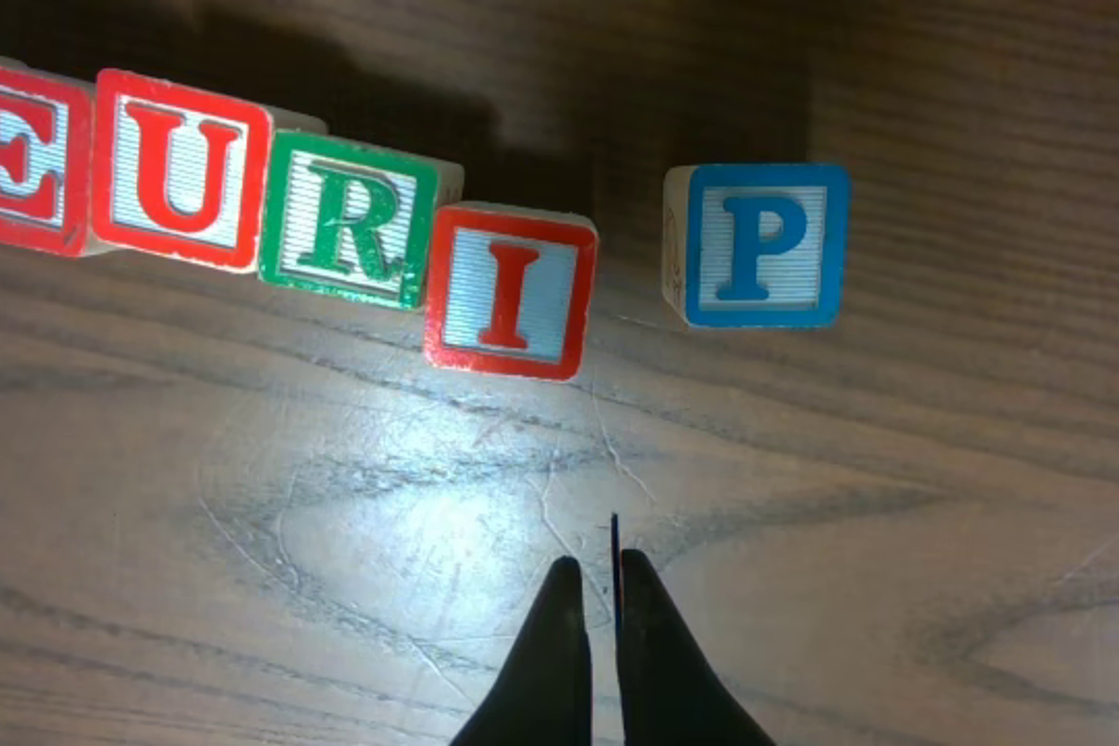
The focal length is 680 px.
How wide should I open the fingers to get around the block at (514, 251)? 2.9 cm
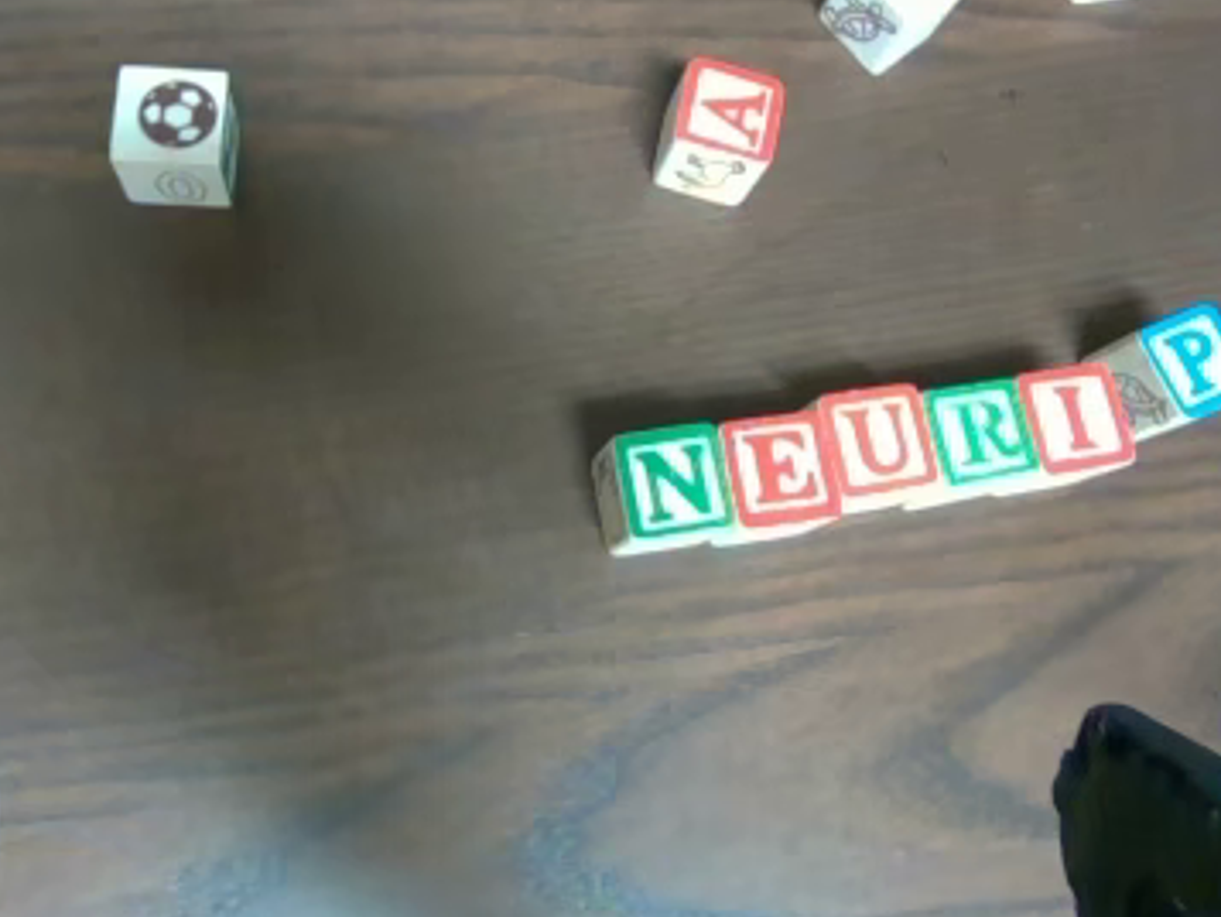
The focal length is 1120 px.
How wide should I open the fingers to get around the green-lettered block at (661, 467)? 3.4 cm
